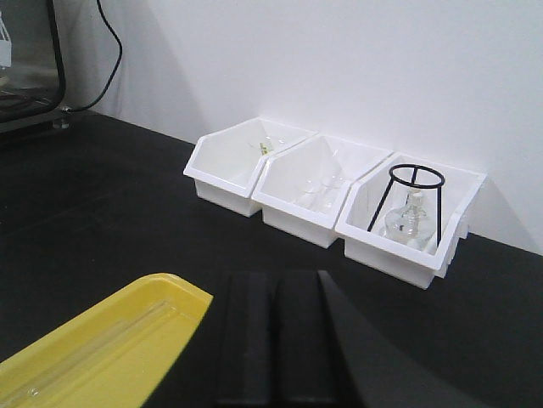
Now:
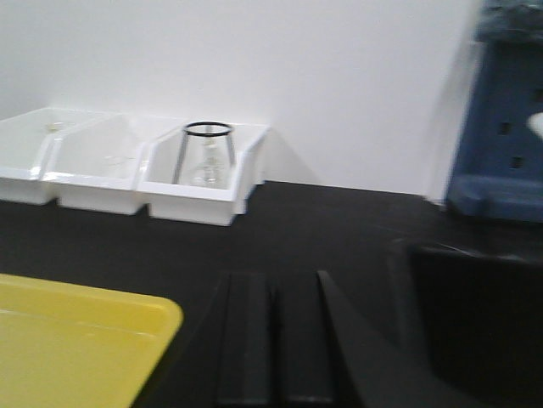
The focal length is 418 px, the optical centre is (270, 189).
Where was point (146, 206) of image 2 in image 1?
[341, 242]
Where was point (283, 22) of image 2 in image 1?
[534, 65]
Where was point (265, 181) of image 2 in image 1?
[469, 234]
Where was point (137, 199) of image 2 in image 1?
[334, 235]
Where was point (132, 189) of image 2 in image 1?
[332, 228]
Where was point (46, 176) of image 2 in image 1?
[255, 196]
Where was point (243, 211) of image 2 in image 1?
[443, 275]
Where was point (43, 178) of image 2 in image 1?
[253, 197]
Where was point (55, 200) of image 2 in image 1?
[260, 215]
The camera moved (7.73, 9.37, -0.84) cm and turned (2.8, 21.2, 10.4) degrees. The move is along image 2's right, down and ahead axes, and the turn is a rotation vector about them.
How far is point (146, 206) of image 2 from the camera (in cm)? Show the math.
Same point in image 1: (341, 242)
Lens distortion: small
Corrected for the turn = (341, 242) rotated by (-2.8, -21.2, -10.4) degrees = (196, 264)
Disparity in y = 264 - 206 = 58 px
Pixels from centre = 264 - 189 = 75 px
Depth = (focal length * move down - pixels from centre * move ahead) / disparity = (418 * 9.37 - 75 * (-0.84)) / 58 = (3916.66 - (-63)) / 58 = 3979.66 / 58 = 68.6 cm
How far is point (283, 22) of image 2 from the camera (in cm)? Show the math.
Same point in image 1: (534, 65)
Lens distortion: small
Corrected for the turn = (534, 65) rotated by (-2.8, -21.2, -10.4) degrees = (330, 75)
Disparity in y = 75 - 22 = 53 px
Pixels from centre = 75 - 189 = -114 px
Depth = (focal length * move down - pixels from centre * move ahead) / disparity = (418 * 9.37 - (-114) * (-0.84)) / 53 = (3916.66 - 95.76) / 53 = 3820.9 / 53 = 72.1 cm
